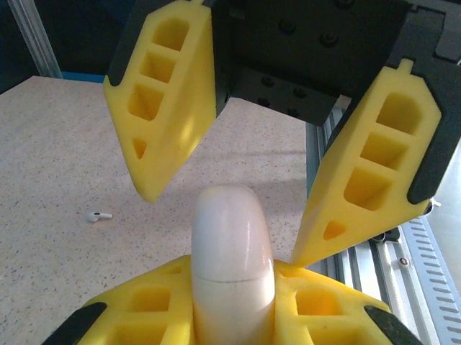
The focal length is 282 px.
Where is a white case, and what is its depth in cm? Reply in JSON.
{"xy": [231, 267], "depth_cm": 5.9}
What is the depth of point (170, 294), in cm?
6.8
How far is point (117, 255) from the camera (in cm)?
34.7
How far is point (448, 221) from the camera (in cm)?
40.1
